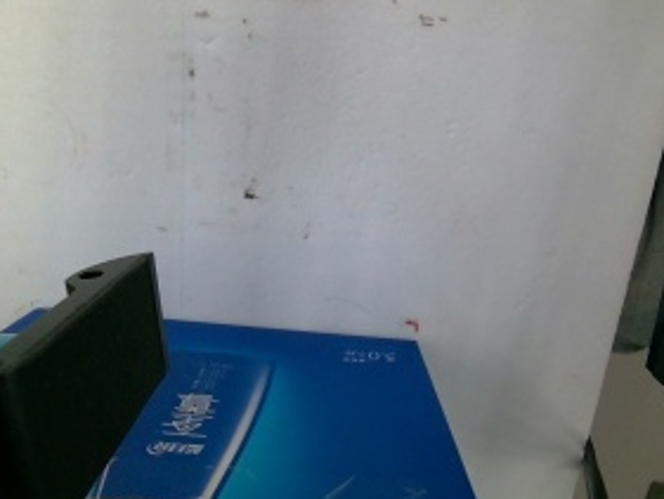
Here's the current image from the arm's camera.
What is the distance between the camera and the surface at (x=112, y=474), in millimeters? Relative to the camera, the surface at (x=112, y=474) sits at a depth of 195 millimeters.
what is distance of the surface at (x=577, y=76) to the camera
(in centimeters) The surface at (x=577, y=76) appears at a camera distance of 30.2 centimeters.
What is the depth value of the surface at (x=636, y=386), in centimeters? In camera coordinates, the surface at (x=636, y=386) has a depth of 106.2 centimeters.
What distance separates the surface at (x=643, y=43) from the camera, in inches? The surface at (x=643, y=43) has a depth from the camera of 11.7 inches.
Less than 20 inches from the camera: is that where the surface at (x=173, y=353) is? yes
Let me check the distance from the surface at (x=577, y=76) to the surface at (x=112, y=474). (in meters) The surface at (x=577, y=76) and the surface at (x=112, y=474) are 0.317 meters apart.
